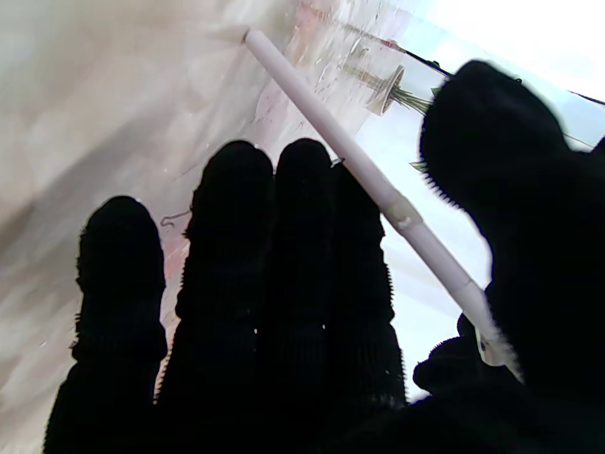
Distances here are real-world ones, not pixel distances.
need distance pixel (358, 324) to pixel (416, 127)
A rough figure will do. 92 cm.
From the camera's point of view, is pixel (128, 120) or pixel (40, 94) farther away? Pixel (128, 120).
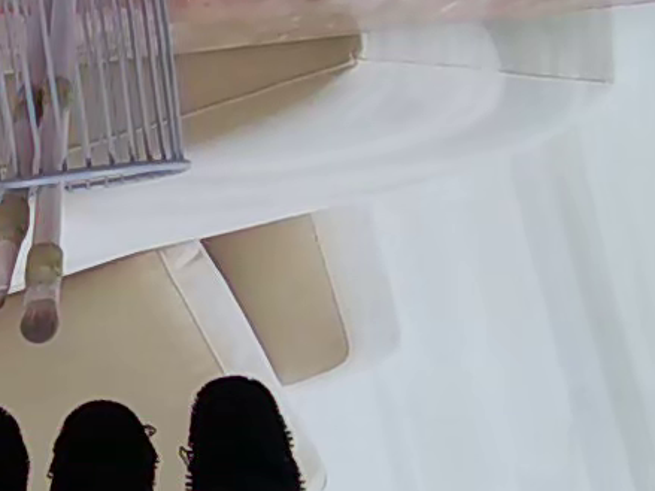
need distance pixel (133, 121) to pixel (123, 302)
A rough figure will do. 33 cm.
From the camera's point of view, is pixel (123, 302) or pixel (534, 370) farther away? Pixel (534, 370).
